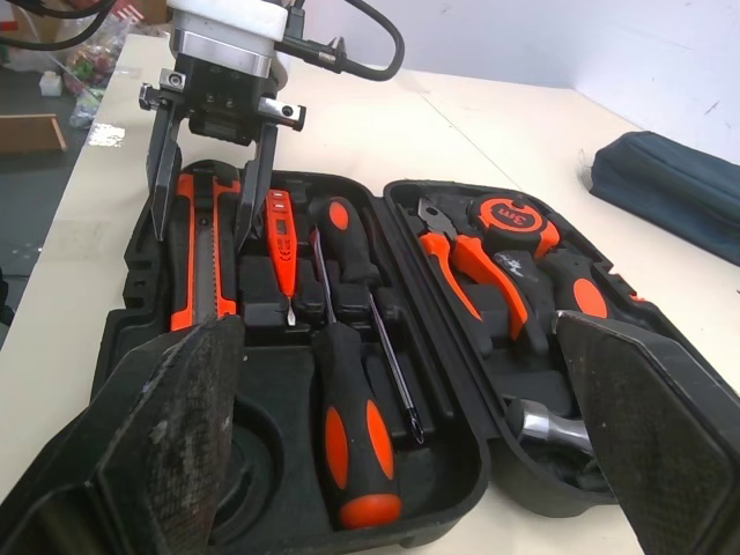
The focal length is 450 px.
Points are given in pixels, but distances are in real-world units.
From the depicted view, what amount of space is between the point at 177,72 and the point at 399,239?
152 millimetres

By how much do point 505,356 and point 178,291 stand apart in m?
0.168

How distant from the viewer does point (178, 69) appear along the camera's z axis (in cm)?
22.8

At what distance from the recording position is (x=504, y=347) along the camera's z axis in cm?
24.5

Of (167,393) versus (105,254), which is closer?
(167,393)

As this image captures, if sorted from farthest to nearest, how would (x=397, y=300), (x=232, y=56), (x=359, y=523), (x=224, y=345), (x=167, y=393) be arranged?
(x=397, y=300) > (x=232, y=56) > (x=359, y=523) > (x=224, y=345) > (x=167, y=393)

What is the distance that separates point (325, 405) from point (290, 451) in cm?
2.5

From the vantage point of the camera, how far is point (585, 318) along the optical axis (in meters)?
0.088

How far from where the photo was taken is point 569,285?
0.890 ft

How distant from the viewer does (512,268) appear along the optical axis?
0.939 ft

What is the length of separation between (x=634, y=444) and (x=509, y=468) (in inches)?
4.73

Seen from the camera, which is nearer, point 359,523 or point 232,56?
point 359,523

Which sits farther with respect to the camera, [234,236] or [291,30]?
[234,236]

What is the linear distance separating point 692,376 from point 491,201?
0.290m

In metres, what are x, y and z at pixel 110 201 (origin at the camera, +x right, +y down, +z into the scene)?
(-0.170, -0.051, 0.296)

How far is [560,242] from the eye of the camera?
33.0 centimetres

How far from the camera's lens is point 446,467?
0.596 feet

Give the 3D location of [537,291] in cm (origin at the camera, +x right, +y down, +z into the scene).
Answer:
(10.0, 0.7, 27.0)

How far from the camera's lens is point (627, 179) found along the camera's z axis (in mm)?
461

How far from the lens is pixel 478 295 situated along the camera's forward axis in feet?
0.853

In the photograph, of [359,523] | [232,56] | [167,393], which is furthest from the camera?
[232,56]

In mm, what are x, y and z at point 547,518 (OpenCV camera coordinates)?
(72, 97, 182)

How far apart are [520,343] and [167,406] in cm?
21.3
